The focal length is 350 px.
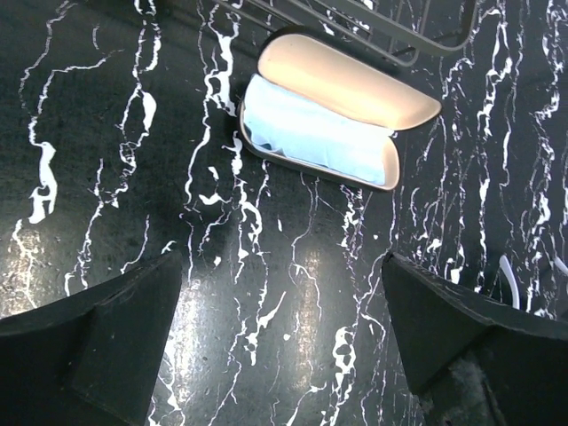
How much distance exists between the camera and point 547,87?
1.509ft

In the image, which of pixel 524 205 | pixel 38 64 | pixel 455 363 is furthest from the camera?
pixel 524 205

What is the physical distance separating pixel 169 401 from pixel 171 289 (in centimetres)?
16.5

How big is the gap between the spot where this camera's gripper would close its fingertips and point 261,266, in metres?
0.139

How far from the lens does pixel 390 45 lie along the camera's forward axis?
1.085 ft

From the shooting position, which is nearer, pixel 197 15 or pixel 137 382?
pixel 137 382

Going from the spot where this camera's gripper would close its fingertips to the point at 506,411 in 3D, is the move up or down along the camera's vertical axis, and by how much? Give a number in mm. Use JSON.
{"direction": "down", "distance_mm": 20}

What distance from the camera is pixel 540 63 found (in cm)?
45.3

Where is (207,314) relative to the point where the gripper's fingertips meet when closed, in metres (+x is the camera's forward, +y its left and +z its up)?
(0.117, 0.058, -0.056)

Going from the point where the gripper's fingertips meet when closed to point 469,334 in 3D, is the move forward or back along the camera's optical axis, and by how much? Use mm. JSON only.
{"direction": "back", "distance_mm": 69}

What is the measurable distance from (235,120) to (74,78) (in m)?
0.112

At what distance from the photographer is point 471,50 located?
39.5cm

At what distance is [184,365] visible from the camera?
0.849 ft

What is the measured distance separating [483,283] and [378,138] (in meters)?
0.228

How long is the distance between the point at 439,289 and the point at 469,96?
37.1 cm

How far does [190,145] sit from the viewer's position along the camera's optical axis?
260mm

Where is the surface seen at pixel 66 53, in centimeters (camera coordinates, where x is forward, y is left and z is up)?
(22.5, 14.4, 10.7)

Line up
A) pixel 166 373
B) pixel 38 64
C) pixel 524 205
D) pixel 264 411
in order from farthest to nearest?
pixel 524 205
pixel 264 411
pixel 166 373
pixel 38 64

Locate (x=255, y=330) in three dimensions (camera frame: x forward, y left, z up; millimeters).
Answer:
(283, 25, -94)

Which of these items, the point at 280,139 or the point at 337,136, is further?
the point at 337,136

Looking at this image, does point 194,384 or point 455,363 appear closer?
point 455,363

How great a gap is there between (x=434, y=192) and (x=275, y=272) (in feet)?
0.655

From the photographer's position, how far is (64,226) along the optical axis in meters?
0.225

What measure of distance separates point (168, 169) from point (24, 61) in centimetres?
10.8

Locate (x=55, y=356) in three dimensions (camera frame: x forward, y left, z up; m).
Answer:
(0.068, 0.045, -0.028)

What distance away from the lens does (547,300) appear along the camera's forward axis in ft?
1.511

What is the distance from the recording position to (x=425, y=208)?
1.194 ft
